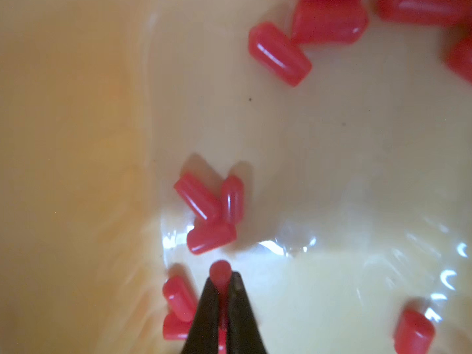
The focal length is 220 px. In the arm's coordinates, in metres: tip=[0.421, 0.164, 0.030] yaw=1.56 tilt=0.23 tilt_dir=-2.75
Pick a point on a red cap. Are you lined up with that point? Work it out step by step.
Red cap: pixel (415, 334)
Going straight down, the gripper lands at: (223, 261)
Gap right in the image ≈ 0.091 m
Gap up in the image ≈ -0.027 m
Image right, in the arm's axes = (cos(yaw), sin(yaw)) = (cos(1.56), sin(1.56)) = (0.011, 1.000)
Image up, in the arm's axes = (-sin(yaw), cos(yaw)) = (-1.000, 0.011)
Move = gap right × image right + gap up × image up = 0.091 × (0.011, 1.000) + (-0.027) × (-1.000, 0.011) = (0.028, 0.091) m
New position = tip + move = (0.421, 0.164) + (0.028, 0.091) = (0.449, 0.255) m
Distance to move = √(0.028² + 0.091²) = 0.095 m
Lined up (within 0.02 m)? 0.095 ≥ 0.02, so no
